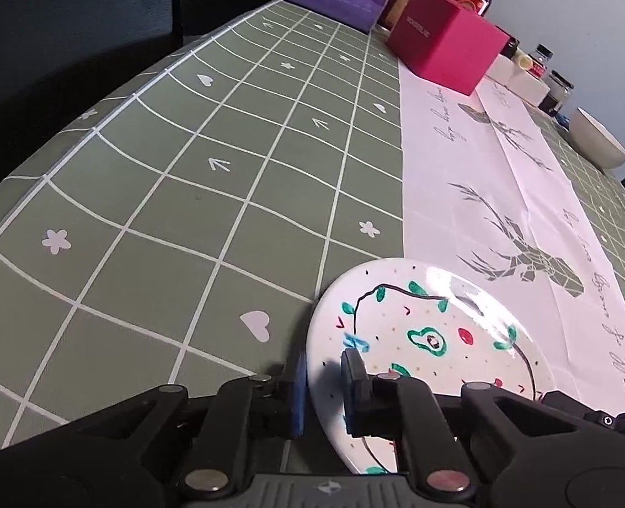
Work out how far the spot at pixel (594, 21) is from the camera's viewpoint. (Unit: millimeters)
668 mm
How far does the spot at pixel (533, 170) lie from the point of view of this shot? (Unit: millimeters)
467 mm
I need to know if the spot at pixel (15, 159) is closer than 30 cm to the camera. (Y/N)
Y
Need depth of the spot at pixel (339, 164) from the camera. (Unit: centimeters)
28.6 cm
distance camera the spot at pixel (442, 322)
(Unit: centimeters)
20.7 cm
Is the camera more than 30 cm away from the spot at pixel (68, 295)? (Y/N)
N
